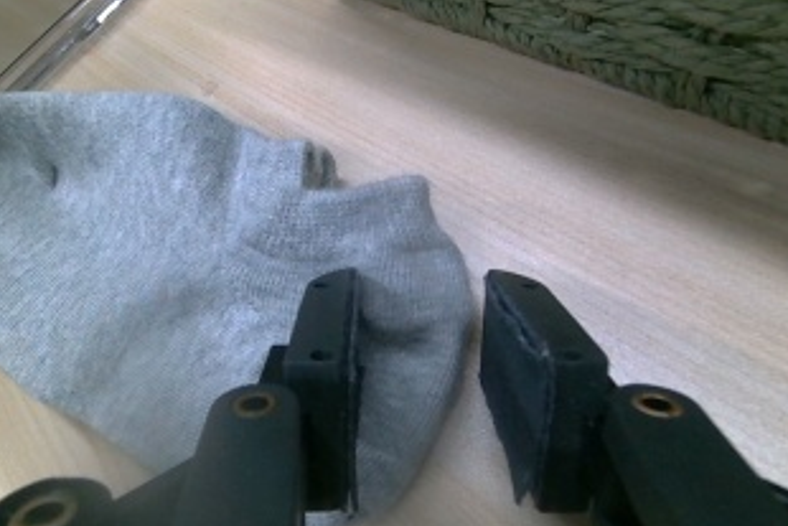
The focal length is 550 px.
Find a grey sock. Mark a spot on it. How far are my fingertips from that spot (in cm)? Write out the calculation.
Where the fingertips would meet: at (416, 312), depth ≈ 11.2 cm
Grey sock: at (120, 232), depth ≈ 13.4 cm
Forward = object depth - fingertip depth = 13.4 - 11.2 = 2.2 cm
Right of the fingertips ≈ -7.0 cm
Down from the fingertips ≈ -1.8 cm
Distance = √(forward² + right² + down²) = √(2.2² + (-7.0)² + (-1.8)²) = 7.6 cm
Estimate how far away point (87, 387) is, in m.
0.119
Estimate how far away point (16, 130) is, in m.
0.150
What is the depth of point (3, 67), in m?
0.221
